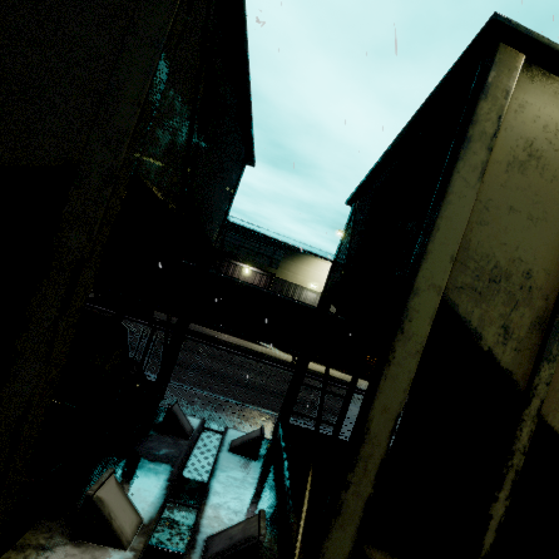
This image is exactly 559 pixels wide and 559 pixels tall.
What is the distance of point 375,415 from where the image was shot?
1629mm

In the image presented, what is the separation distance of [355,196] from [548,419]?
3085 millimetres

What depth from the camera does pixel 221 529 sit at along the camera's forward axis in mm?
2418

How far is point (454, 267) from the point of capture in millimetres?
1697

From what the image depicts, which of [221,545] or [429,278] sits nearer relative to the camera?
[429,278]

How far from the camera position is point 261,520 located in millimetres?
2168

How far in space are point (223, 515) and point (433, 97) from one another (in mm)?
2887

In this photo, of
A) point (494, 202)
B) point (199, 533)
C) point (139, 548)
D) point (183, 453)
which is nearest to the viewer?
point (494, 202)

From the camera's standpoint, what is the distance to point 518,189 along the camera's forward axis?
1.73 m

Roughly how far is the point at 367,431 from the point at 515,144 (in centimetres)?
142

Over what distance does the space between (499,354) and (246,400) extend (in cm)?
1175

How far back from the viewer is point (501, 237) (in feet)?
5.62

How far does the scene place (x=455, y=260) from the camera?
170 centimetres

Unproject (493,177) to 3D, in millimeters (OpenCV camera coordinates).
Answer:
(950, -448, 1728)

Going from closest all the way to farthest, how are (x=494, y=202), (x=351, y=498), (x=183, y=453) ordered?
(x=351, y=498)
(x=494, y=202)
(x=183, y=453)

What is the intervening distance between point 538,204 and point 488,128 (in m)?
0.41

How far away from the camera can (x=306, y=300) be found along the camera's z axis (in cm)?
3137

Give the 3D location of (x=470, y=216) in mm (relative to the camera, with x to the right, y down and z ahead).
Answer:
(846, -275, 1714)

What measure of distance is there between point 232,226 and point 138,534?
30.0 metres

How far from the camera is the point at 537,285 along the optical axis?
67.1 inches

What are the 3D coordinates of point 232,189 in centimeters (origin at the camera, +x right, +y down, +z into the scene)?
(-46, -91, 440)

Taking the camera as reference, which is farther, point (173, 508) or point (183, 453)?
point (173, 508)

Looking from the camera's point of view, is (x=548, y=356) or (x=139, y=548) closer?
(x=548, y=356)
